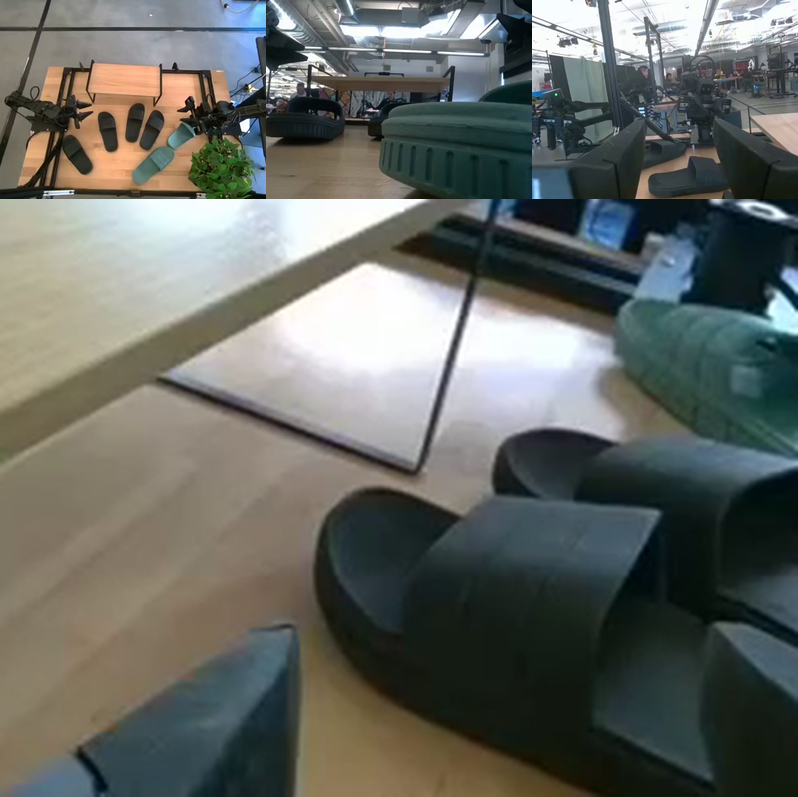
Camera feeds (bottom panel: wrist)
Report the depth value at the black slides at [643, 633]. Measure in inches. about 15.2 in
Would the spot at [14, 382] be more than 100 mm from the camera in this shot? yes
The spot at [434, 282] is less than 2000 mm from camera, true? yes
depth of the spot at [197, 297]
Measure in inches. about 9.6 in
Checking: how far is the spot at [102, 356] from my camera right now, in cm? about 20.9 cm
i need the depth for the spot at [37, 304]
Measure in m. about 0.225 m
